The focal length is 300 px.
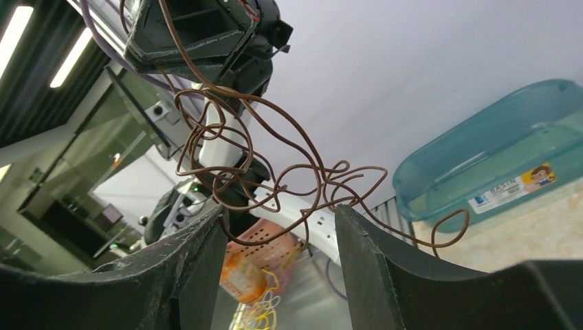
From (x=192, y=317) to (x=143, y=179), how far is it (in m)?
3.876

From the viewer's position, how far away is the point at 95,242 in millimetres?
4432

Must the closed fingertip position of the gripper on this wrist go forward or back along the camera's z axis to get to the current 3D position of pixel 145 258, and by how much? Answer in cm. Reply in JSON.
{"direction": "back", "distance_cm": 7.0}

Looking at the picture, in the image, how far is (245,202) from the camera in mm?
545

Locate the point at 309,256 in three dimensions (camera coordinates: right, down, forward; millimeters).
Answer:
(52, 258, 854)

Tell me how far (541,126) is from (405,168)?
0.278 meters

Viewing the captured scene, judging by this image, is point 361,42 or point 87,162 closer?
point 361,42

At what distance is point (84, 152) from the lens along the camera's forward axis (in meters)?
4.046

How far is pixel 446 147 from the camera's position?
2.267 feet

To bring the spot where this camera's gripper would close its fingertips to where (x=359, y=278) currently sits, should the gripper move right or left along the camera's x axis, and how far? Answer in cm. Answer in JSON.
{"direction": "right", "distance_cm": 2.7}

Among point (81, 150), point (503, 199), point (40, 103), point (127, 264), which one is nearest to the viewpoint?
point (127, 264)

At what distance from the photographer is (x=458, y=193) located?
0.637 meters

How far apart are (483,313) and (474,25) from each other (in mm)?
710

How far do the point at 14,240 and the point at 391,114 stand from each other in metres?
5.781

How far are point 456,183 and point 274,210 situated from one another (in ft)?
1.397

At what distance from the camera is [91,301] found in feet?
0.152

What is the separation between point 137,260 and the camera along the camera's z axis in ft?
0.255

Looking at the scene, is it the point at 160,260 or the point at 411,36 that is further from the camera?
the point at 411,36

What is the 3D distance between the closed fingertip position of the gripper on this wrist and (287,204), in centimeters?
37.9

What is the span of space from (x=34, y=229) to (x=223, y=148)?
18.080ft

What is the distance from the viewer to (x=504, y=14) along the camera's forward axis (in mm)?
571

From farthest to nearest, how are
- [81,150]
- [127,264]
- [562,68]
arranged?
[81,150], [562,68], [127,264]

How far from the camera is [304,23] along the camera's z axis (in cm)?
64.9

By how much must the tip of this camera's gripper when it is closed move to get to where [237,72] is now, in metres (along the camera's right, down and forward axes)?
(-0.055, -0.124, 0.175)

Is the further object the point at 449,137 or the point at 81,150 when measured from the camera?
the point at 81,150

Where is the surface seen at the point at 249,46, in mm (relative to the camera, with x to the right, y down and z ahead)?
(-43, -124, 304)

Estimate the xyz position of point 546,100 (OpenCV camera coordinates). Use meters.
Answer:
(0.500, -0.132, 0.577)
